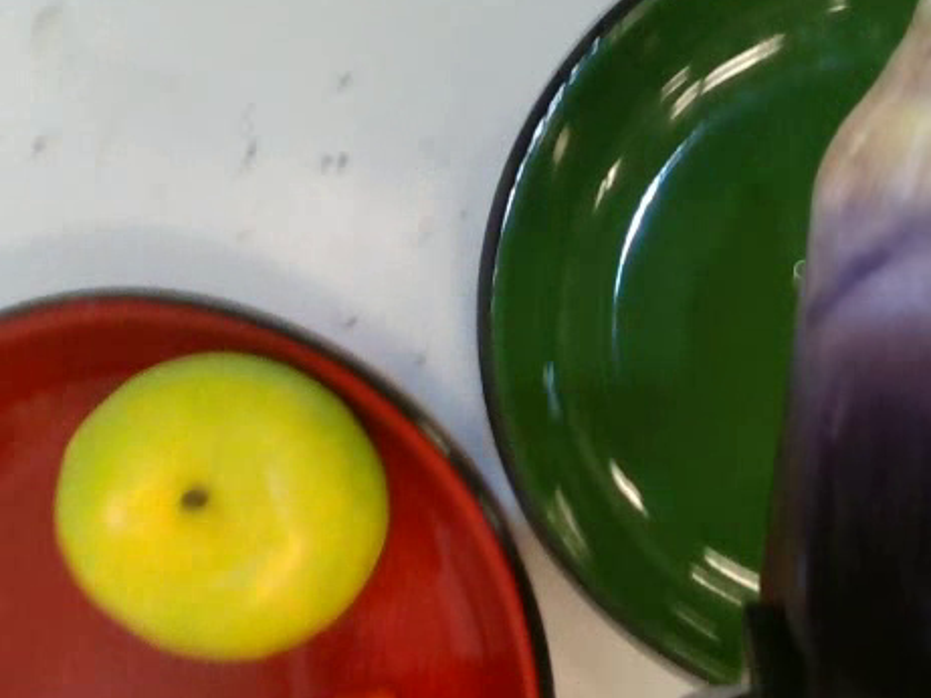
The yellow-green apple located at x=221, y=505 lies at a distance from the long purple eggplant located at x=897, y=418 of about 204 millimetres.
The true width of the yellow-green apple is 81 millimetres.
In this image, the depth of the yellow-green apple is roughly 309 millimetres.
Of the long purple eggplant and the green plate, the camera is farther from the green plate.
